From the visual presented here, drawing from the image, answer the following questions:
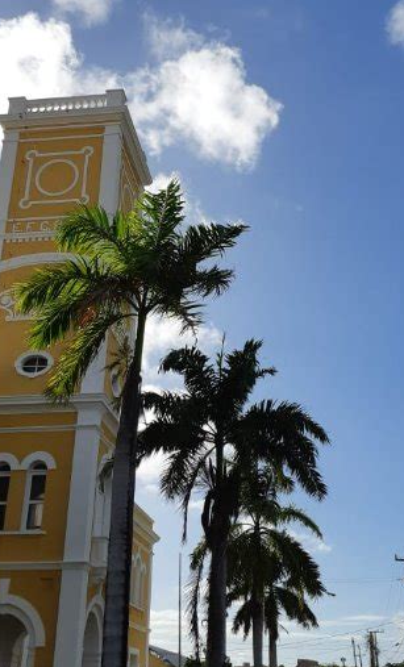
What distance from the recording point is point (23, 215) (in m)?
28.4

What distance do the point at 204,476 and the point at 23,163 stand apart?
1555cm

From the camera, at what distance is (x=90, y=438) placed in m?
23.9

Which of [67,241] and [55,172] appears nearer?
[67,241]

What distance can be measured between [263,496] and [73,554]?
6.12 metres

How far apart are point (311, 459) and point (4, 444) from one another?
1016cm

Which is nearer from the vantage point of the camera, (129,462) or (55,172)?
(129,462)

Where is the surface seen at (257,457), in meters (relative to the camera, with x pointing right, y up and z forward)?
(1.34, -3.00, 19.26)

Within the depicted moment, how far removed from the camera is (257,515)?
73.2 ft

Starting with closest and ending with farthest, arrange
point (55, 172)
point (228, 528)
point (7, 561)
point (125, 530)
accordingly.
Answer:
point (125, 530), point (228, 528), point (7, 561), point (55, 172)

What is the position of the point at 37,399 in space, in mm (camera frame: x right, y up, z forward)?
(-5103, -2042, 24655)

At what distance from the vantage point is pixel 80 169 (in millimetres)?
28909

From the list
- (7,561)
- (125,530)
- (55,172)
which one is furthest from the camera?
(55,172)

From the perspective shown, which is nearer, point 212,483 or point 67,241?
point 67,241

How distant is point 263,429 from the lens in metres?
19.6

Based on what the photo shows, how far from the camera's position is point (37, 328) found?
1606cm

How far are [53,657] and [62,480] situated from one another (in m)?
4.91

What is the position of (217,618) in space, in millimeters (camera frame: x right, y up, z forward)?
(356, -6431, 17880)

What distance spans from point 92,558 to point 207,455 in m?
5.84

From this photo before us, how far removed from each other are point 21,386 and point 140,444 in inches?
296

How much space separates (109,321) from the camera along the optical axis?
1650 cm

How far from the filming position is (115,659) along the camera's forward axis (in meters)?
13.0

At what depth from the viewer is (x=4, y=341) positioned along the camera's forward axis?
86.2 feet
